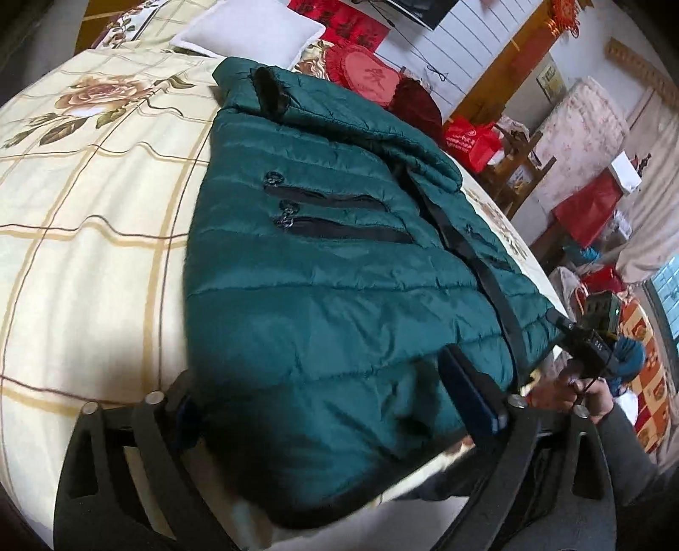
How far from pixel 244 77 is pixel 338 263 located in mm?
267

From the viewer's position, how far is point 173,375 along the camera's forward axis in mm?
90

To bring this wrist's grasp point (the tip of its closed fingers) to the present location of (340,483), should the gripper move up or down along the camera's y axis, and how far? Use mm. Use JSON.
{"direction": "down", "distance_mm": 43}

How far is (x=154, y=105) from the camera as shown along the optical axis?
196 millimetres

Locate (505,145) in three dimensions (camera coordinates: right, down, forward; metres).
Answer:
(0.934, -0.736, 1.082)

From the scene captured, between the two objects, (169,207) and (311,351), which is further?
(169,207)

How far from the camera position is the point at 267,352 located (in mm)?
93

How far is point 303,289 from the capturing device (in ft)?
0.384

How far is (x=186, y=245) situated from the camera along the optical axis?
0.126 metres

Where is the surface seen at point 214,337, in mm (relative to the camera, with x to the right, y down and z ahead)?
(-46, 22, 90)

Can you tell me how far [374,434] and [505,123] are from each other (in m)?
1.640

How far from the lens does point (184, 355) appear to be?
97 millimetres

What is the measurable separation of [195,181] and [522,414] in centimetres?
22.6

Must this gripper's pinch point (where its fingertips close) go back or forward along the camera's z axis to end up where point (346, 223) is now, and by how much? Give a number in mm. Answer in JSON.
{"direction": "forward", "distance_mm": 41}

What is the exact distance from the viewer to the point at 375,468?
0.088m

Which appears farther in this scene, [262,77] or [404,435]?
[262,77]

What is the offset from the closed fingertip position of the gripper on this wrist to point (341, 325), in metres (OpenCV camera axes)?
(0.003, -0.014, -0.016)

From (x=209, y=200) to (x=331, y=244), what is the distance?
7.5 centimetres

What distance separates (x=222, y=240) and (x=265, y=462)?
0.325ft

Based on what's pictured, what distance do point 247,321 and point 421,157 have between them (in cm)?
30.3

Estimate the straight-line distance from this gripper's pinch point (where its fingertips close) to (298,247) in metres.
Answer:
0.054

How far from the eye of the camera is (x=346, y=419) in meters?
0.094

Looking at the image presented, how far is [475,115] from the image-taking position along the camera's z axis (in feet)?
3.902

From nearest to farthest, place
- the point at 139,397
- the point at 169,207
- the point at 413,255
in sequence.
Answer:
the point at 139,397 → the point at 169,207 → the point at 413,255

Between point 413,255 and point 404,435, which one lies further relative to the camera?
point 413,255

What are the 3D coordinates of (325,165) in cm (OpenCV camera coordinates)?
(-0.9, -10.0, 21.4)

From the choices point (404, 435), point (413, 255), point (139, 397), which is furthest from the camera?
point (413, 255)
